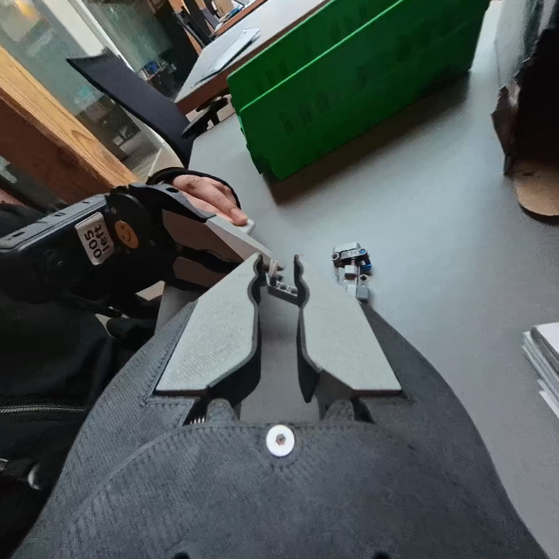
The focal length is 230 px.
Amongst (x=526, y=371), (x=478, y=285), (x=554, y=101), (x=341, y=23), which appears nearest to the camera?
(x=526, y=371)

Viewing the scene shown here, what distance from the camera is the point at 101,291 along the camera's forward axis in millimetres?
388

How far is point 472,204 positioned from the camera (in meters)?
0.191

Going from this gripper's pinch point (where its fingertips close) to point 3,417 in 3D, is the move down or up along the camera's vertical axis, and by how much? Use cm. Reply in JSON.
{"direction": "down", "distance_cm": 14.7}

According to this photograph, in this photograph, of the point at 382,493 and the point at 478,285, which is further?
the point at 478,285

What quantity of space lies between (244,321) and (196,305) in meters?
0.021

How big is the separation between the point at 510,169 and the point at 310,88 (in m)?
0.204

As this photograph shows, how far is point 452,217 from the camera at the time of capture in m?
0.192

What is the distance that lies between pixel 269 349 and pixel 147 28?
7.047 meters

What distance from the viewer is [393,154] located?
0.266 m

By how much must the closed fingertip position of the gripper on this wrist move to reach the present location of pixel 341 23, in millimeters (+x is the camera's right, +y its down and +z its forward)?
(97, -385, 212)

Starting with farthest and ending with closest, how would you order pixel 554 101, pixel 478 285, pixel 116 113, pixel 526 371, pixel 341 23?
pixel 116 113 → pixel 341 23 → pixel 554 101 → pixel 478 285 → pixel 526 371

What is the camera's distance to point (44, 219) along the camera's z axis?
16.8cm

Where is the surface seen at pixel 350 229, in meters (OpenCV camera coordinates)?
(0.071, -0.050, 0.234)

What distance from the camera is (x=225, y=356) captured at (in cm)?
7.3

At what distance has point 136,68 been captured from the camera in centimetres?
430.6

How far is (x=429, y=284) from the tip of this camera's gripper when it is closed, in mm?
113

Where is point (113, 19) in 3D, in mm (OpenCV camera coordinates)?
(-2875, -4519, 4074)

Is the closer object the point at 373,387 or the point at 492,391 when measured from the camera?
the point at 373,387

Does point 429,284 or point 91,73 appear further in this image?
point 91,73

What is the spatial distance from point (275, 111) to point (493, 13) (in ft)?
1.206

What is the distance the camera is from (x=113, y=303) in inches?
16.69

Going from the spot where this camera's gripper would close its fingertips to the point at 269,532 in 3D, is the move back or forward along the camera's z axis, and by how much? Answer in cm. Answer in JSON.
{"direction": "back", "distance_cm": 11.4}

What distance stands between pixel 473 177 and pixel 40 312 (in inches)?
19.05

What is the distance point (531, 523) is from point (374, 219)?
8.11 inches

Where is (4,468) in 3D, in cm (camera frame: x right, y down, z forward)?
(-24.0, 16.5, 20.4)

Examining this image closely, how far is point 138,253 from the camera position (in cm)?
21.4
